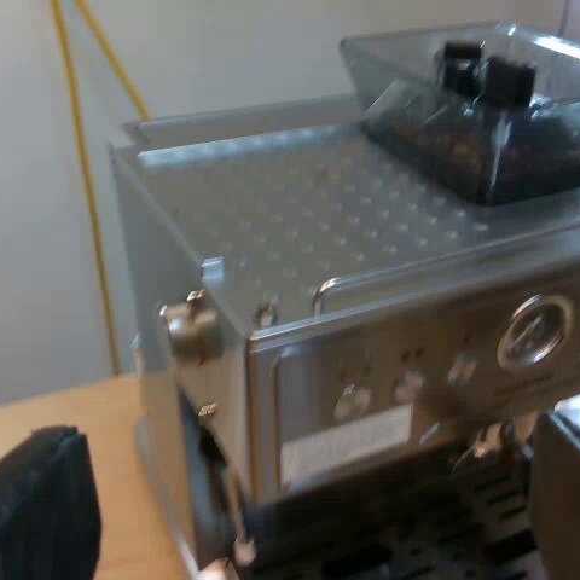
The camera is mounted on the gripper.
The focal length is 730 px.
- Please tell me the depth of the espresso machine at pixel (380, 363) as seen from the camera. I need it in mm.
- Approx. 318 mm
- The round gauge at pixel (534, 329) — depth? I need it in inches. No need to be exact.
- Approx. 14 in
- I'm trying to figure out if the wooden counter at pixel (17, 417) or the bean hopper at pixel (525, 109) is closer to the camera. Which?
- The bean hopper
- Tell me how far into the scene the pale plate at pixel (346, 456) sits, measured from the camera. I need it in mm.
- Approx. 339 mm
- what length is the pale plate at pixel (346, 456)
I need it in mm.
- Approx. 65 mm
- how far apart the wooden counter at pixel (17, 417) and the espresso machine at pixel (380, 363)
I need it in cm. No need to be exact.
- Approx. 51 cm
